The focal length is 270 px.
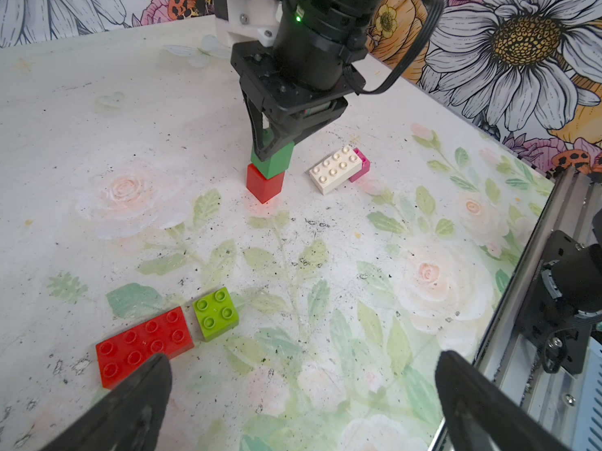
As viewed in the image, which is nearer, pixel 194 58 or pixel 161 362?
pixel 161 362

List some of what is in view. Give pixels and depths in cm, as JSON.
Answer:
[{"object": "pink brick", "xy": [360, 168], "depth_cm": 35.8}, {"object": "long red brick", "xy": [142, 343], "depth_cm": 22.2}, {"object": "green brick", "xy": [275, 163], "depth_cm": 29.1}, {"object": "red cube", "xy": [263, 185], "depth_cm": 31.0}]

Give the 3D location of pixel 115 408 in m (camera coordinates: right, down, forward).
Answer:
(-0.047, 0.043, 0.072)

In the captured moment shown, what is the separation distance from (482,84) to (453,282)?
1.490 ft

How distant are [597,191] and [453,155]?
0.288m

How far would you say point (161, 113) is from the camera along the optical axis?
1.260 ft

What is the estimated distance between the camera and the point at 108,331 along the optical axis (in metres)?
0.238

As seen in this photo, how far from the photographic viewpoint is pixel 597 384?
28.8 cm

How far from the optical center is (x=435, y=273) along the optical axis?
327 mm

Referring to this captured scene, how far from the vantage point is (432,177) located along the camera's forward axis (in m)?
0.419

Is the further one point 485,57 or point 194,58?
point 485,57

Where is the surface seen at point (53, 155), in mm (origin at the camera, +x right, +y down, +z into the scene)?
(-283, -76, 317)

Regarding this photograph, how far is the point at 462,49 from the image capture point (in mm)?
548

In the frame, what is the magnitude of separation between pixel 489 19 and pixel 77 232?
2.374 feet

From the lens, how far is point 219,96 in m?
0.428

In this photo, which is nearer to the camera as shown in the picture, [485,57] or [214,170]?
[214,170]

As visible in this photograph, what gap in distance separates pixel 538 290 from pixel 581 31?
1.378 feet

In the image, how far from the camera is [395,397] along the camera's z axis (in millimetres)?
250
